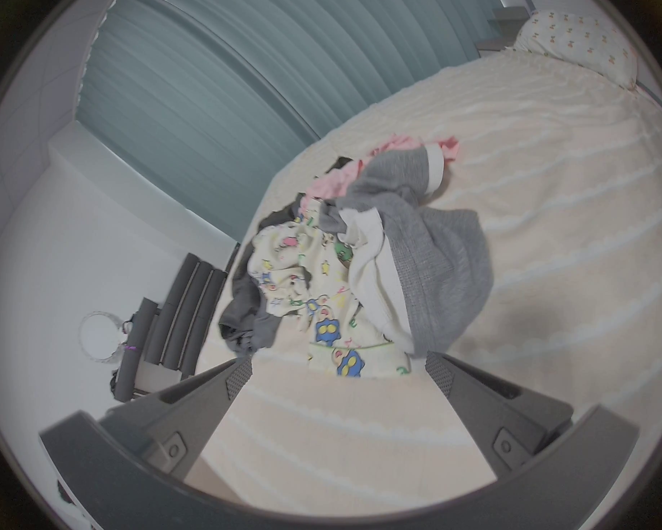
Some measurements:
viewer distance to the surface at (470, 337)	154 millimetres.
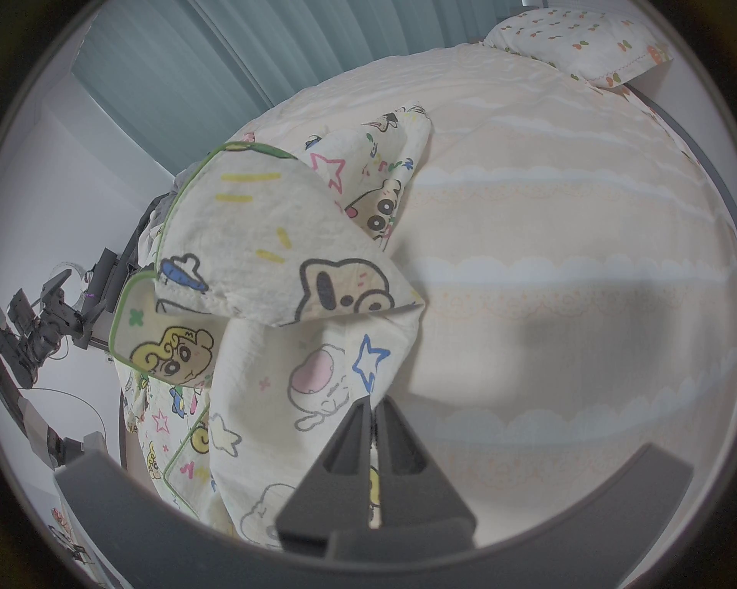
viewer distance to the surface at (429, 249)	108 millimetres.
